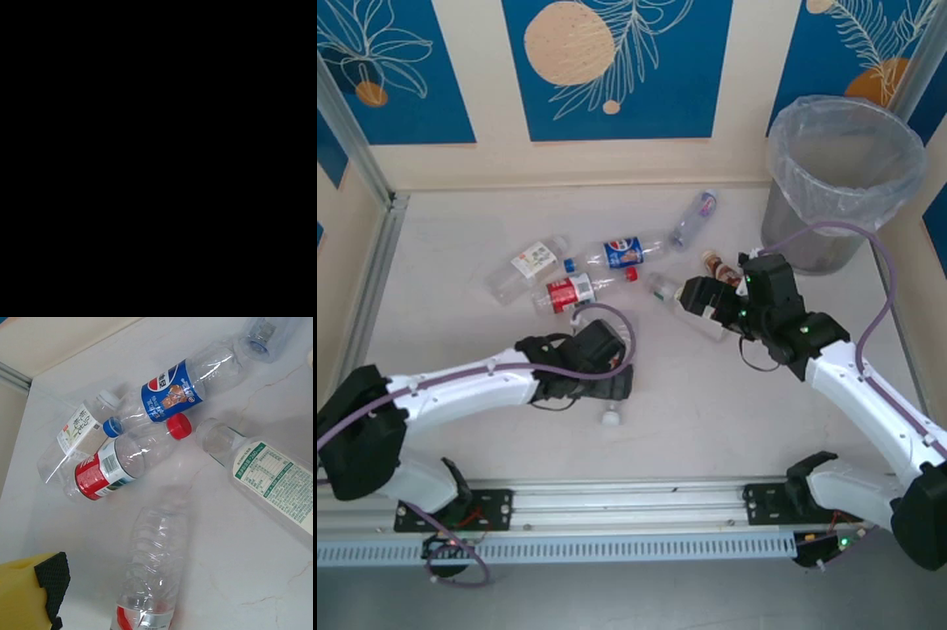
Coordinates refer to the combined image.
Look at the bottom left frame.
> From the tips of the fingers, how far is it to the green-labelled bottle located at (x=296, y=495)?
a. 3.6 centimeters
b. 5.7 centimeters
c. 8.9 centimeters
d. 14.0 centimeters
d
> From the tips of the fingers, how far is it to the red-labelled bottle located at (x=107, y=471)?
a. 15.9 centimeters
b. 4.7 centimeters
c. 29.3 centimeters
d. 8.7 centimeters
c
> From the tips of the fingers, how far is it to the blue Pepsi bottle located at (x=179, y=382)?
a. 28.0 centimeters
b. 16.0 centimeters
a
